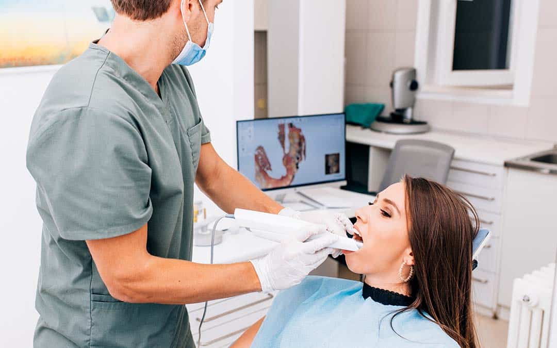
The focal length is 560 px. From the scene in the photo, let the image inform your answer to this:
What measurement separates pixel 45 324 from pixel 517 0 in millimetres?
2929

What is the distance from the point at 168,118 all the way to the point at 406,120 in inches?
99.3

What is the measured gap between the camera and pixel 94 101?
993mm

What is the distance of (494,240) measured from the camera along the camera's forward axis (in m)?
2.84

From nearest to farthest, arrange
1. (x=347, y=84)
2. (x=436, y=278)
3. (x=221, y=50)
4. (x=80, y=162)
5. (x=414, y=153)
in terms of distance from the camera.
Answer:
(x=80, y=162) → (x=436, y=278) → (x=221, y=50) → (x=414, y=153) → (x=347, y=84)

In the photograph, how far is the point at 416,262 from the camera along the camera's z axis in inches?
50.6

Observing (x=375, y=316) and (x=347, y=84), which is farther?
(x=347, y=84)

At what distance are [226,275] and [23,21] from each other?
1.22 m

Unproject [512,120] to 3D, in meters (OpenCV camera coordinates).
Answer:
(1.34, -0.30, 3.19)

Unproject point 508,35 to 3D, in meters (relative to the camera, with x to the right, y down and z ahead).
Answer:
(1.31, -0.79, 3.17)

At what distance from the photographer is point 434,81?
11.6 ft

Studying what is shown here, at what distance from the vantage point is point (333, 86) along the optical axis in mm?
3156

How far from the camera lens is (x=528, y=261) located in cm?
273

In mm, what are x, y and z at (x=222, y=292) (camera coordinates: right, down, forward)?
(-109, 227, 1074)

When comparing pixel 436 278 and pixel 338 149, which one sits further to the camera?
pixel 338 149

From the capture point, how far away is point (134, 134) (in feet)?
3.37

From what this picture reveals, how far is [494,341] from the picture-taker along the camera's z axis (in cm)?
268

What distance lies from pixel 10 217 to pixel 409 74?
96.7 inches

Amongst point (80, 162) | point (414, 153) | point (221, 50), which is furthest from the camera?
point (414, 153)

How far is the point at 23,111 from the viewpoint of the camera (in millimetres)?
1824

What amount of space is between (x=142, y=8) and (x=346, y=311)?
2.80 feet

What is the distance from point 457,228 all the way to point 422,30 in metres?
2.52

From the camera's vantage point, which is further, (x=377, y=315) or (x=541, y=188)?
(x=541, y=188)
